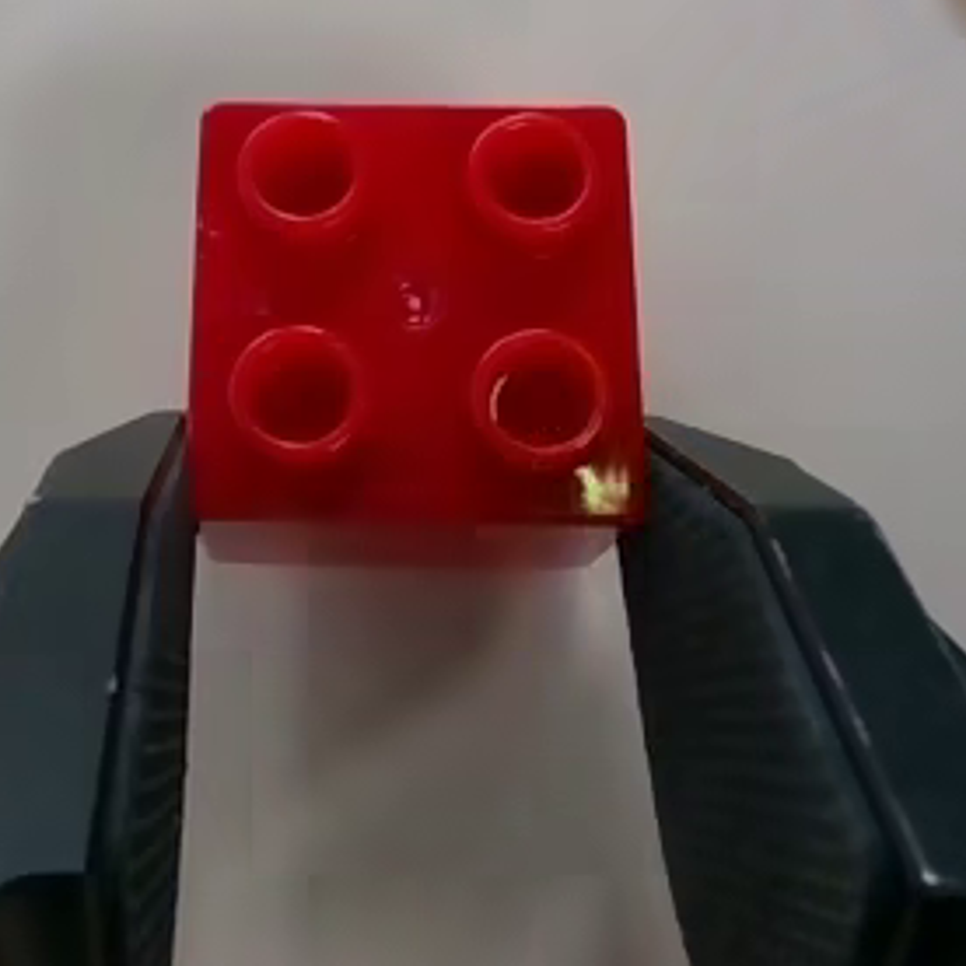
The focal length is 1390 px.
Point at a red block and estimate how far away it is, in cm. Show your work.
Pixel: (414, 285)
Endpoints: (194, 332), (635, 332)
Size in pixels = 635 - 194 = 441 px
Physical size: about 3.1 cm
Depth = focal length * physical size / size in pixels = 1390 * 3.1 / 441 = 9.8 cm
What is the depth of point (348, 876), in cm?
10.8
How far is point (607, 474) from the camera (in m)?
0.09
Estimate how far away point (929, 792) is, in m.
0.06
